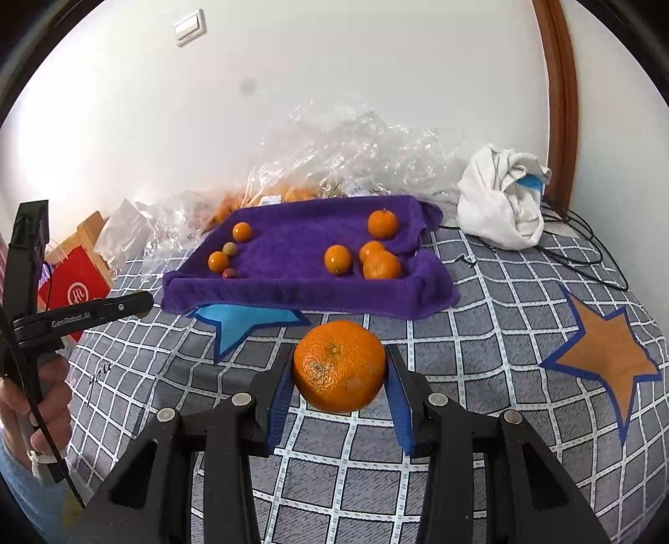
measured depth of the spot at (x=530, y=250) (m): 0.291
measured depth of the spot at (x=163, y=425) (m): 0.057
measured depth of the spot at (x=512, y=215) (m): 0.265
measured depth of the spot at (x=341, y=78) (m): 0.393
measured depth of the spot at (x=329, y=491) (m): 0.135
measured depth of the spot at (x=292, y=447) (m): 0.165
